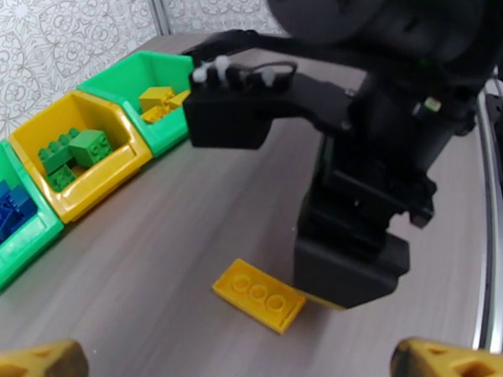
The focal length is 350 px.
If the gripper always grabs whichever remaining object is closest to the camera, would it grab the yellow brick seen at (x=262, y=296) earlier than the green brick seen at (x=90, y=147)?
Yes.
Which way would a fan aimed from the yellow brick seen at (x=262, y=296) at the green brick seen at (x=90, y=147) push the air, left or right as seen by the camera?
Left.
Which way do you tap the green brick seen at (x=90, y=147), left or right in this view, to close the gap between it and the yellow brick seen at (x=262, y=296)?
Right.
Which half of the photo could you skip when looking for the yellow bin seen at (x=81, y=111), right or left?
Right.
